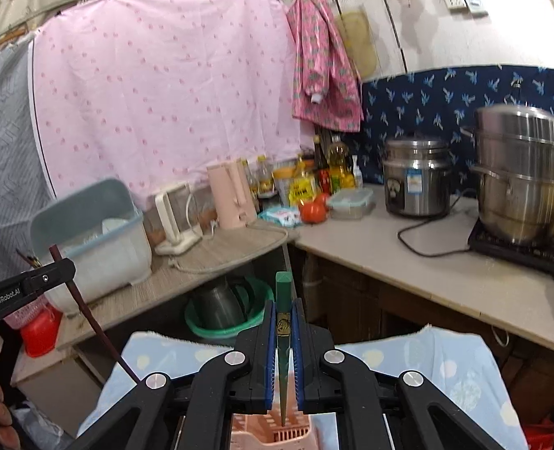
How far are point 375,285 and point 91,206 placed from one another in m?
0.944

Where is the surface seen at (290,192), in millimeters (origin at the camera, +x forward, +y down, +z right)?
(1014, -129, 54)

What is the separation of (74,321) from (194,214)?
1.800 ft

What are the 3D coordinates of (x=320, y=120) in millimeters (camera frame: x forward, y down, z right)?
(1094, -481, 196)

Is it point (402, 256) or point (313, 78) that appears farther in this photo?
point (313, 78)

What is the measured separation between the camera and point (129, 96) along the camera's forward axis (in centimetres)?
72.1

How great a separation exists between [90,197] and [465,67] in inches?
52.42

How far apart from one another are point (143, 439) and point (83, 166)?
968 mm

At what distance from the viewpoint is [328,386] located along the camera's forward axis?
2.41 inches

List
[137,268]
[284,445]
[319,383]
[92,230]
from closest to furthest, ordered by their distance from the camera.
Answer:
[319,383], [284,445], [137,268], [92,230]

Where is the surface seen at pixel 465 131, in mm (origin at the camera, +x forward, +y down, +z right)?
(528, -273, 513)

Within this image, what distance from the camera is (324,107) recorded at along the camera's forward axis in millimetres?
1078

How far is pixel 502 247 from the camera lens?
1.390 ft

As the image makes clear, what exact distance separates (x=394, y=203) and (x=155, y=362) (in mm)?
805

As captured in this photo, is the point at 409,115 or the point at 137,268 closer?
the point at 137,268

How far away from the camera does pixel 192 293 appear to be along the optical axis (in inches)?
33.54

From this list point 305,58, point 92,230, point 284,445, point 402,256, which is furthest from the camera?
point 305,58

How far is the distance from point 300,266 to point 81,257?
75.3 centimetres

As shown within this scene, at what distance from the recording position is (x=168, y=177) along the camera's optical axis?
35.01 inches

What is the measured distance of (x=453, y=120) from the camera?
2.355 ft

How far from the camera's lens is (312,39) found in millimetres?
903

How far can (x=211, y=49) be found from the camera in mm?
863
